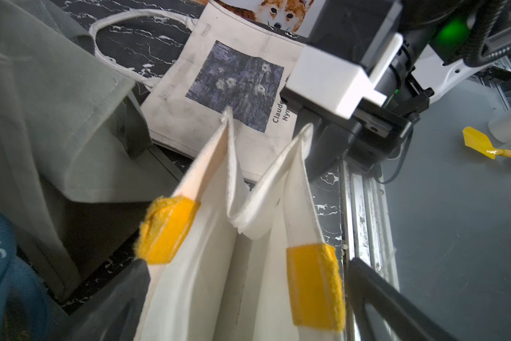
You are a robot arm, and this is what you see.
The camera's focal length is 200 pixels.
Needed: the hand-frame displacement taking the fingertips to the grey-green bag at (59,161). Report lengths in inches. 4.9 inches left, 0.9 inches up and 2.2 inches forward
